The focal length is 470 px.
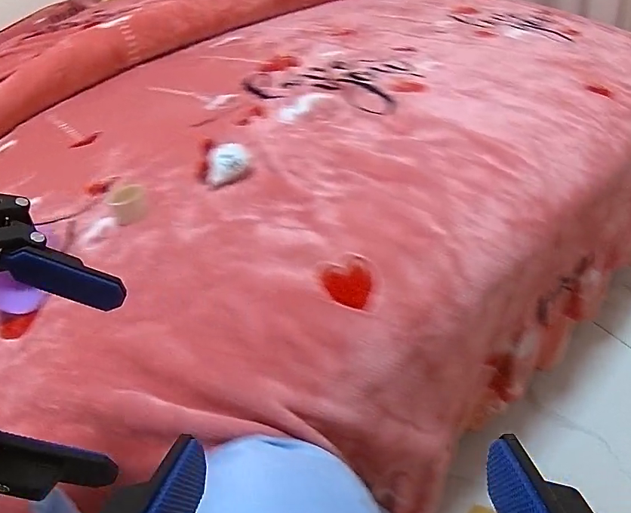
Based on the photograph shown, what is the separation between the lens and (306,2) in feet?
4.027

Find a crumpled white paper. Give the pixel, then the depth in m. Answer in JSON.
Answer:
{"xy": [229, 163], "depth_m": 0.471}

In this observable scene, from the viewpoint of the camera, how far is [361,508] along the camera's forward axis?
0.817 ft

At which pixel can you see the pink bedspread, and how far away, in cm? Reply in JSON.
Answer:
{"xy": [417, 234], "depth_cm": 39.6}

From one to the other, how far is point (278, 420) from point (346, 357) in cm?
6.9

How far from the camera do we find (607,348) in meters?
0.837

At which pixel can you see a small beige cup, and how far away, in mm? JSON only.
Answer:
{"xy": [127, 204], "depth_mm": 444}

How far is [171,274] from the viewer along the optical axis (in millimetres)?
379

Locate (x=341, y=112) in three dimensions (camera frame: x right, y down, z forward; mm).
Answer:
(32, -190, 592)

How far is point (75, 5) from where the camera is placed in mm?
1659

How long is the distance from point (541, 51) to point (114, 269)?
0.834 metres

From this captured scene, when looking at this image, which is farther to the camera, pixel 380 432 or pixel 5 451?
pixel 380 432

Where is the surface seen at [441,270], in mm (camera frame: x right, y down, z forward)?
(105, 10, 380)

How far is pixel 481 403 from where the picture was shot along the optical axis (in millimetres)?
588

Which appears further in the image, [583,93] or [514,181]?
[583,93]

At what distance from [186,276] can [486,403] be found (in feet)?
1.506

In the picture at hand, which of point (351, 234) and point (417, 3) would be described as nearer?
point (351, 234)

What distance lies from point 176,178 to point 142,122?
9.75 inches

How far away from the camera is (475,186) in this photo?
0.439 meters

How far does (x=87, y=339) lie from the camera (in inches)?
13.10
